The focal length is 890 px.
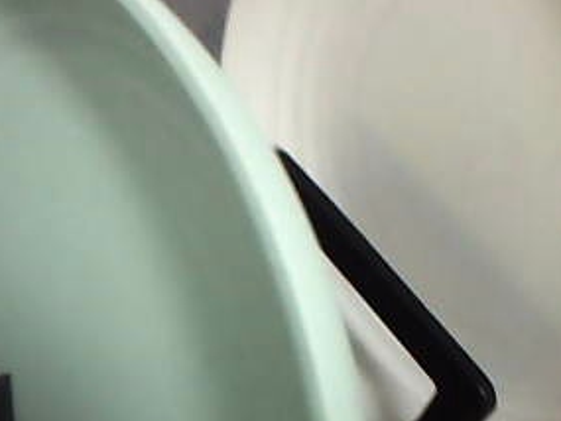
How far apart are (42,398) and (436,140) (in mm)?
143

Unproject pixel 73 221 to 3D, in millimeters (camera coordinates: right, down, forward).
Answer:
(-45, 2, 197)

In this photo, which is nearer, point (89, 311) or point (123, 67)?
point (123, 67)

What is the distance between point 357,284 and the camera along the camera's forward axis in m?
0.28

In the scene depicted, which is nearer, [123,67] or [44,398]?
[123,67]

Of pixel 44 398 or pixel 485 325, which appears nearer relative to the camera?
pixel 44 398

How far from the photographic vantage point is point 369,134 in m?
0.30

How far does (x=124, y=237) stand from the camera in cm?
18.6

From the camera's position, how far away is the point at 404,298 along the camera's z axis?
0.26 m

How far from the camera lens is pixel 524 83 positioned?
254mm

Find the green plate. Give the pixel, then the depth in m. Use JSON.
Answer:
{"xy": [50, 280], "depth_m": 0.204}

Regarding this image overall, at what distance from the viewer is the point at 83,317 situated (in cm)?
19.7

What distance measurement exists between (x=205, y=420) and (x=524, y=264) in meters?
0.13

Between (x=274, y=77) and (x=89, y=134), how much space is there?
5.09 inches

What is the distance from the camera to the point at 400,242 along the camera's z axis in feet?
0.97

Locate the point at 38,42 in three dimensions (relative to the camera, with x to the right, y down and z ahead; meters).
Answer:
(-0.051, -0.036, 0.192)

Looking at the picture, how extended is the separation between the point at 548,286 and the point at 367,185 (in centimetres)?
7.5

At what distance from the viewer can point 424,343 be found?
10.24 inches
